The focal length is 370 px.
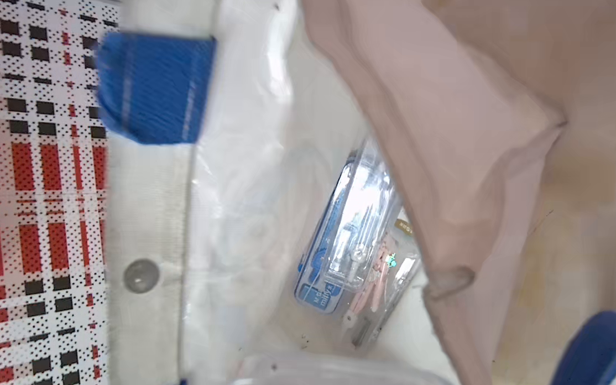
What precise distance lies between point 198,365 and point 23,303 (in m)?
0.561

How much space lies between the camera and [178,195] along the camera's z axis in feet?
0.490

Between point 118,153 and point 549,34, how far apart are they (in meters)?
0.265

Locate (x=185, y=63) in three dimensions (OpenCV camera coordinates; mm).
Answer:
(-41, -40, 133)

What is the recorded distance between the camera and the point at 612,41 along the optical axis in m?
0.218

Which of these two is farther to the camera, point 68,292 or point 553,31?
point 68,292

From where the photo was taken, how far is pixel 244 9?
123 mm

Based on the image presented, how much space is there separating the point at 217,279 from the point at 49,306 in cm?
58.4

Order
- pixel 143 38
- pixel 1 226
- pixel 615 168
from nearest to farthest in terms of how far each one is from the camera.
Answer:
pixel 143 38 < pixel 615 168 < pixel 1 226

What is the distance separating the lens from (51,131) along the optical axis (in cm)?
63.1

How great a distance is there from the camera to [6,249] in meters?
0.574

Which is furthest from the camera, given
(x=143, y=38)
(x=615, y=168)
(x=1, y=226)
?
(x=1, y=226)

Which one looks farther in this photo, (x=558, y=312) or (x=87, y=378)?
(x=87, y=378)

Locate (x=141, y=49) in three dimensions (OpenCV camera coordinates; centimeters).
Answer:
(-5.3, -4.2, 12.8)

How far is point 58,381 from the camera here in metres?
0.586

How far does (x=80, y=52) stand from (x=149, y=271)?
65.7 centimetres

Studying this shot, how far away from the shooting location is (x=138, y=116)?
133 mm

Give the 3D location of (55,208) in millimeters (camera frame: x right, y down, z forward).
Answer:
(-398, 27, 618)

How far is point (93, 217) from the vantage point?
25.56 inches

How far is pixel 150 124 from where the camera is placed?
0.135m

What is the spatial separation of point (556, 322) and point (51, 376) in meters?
0.688

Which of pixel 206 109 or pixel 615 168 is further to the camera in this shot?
pixel 615 168
